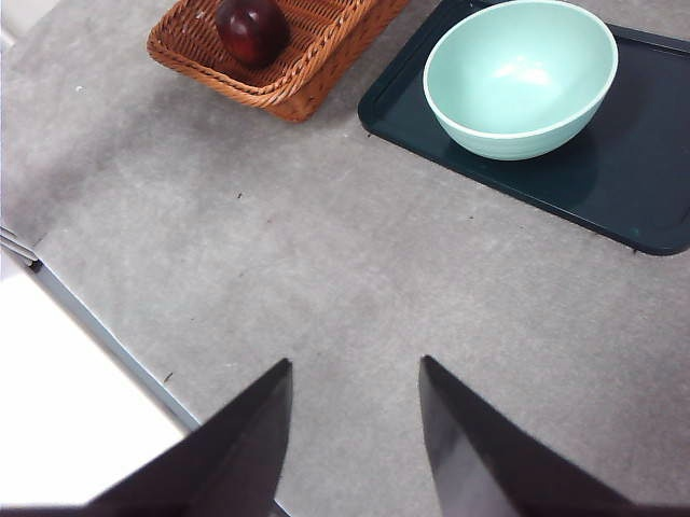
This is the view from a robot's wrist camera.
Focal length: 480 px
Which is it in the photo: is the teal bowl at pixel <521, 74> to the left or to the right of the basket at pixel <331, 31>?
right
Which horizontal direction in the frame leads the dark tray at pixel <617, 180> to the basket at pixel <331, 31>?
left
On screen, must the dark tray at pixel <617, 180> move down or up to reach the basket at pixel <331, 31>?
up
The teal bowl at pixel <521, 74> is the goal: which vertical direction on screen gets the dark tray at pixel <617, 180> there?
up
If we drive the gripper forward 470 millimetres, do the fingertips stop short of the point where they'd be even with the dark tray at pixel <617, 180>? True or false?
false
